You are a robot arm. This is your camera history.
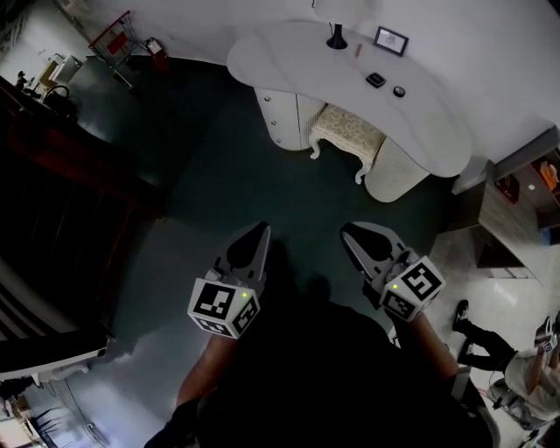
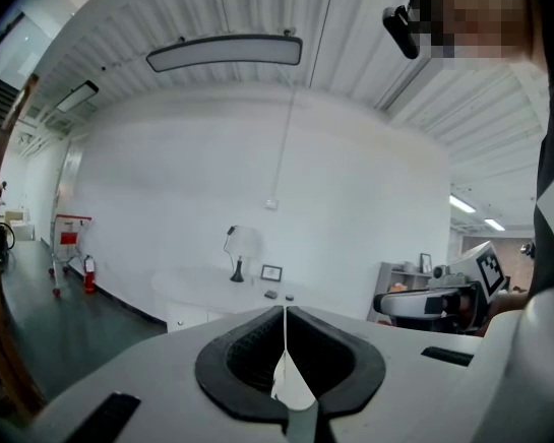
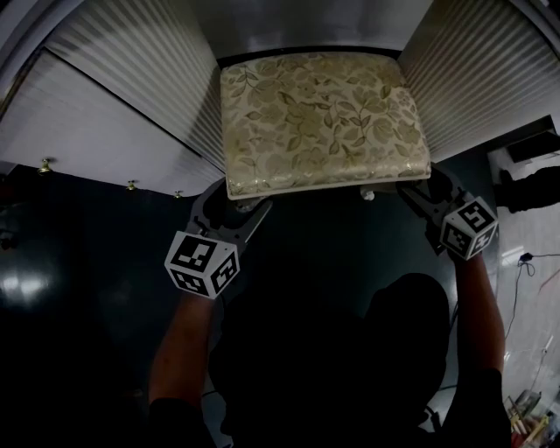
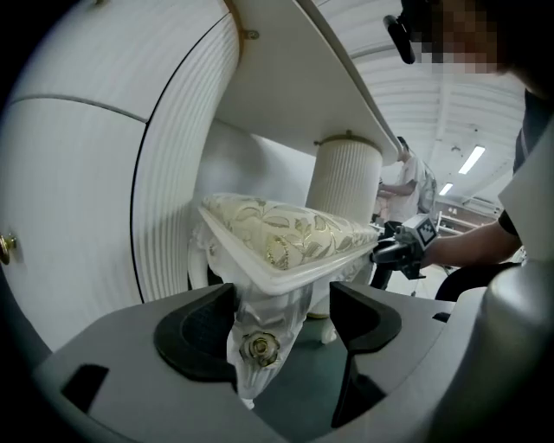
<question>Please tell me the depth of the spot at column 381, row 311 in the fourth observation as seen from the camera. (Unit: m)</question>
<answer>0.05</answer>
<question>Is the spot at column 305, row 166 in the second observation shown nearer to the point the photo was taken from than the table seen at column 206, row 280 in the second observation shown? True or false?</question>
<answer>False</answer>
